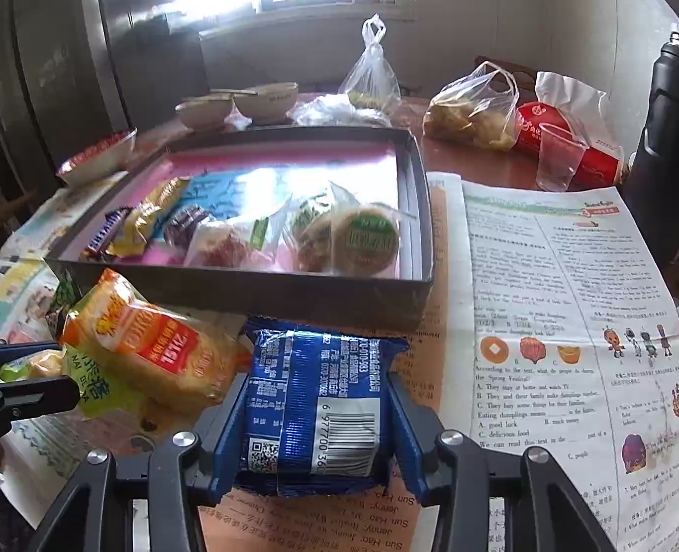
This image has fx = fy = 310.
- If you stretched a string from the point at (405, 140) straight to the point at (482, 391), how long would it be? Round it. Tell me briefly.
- The distance separating the point at (405, 140) and the point at (482, 391) is roughly 25 cm.
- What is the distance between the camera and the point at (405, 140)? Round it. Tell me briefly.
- The point at (405, 140) sits 29 cm from the camera.
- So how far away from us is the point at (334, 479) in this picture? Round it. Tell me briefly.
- The point at (334, 479) lies at roughly 9 cm from the camera.
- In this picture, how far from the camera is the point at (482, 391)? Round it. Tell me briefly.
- From the viewpoint of this photo, the point at (482, 391) is 14 cm away.
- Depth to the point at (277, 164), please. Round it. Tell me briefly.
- From the lens, the point at (277, 164) is about 30 cm away.
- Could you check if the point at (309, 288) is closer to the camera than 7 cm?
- nope
